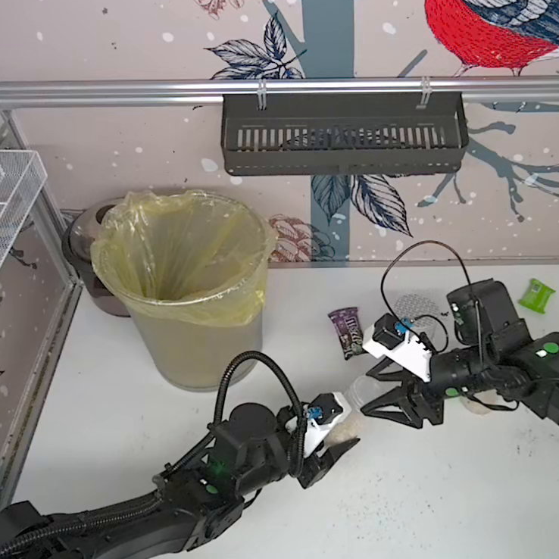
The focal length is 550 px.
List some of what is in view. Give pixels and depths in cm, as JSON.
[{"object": "black hanging basket", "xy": [273, 135], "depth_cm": 108.7}, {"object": "bin with yellow bag", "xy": [188, 271], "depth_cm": 105.1}, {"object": "grey metal bowl", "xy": [81, 225], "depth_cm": 109.7}]
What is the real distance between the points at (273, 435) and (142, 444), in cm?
42.3
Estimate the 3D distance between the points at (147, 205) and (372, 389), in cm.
48.9
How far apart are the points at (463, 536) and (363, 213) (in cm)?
66.7
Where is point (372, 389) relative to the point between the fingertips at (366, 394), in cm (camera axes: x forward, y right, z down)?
2.2, 1.1, -0.3
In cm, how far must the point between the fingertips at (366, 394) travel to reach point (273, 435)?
16.1
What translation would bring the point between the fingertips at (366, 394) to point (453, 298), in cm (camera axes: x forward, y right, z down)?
-11.4, 8.9, -12.8
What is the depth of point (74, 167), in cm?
109.1
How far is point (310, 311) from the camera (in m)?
1.13
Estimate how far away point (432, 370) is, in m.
0.68
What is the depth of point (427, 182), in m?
1.13
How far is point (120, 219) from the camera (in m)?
0.92
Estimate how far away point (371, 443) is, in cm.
96.5
